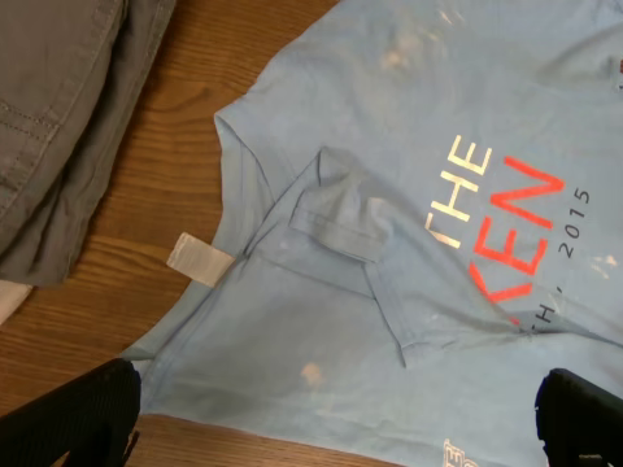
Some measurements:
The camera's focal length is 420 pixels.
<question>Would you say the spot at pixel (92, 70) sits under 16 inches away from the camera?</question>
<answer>yes</answer>
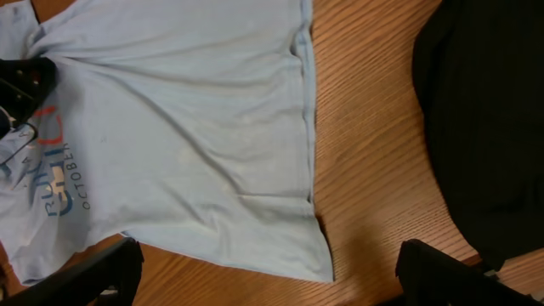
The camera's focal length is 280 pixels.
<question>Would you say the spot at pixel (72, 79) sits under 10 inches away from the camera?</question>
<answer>no</answer>
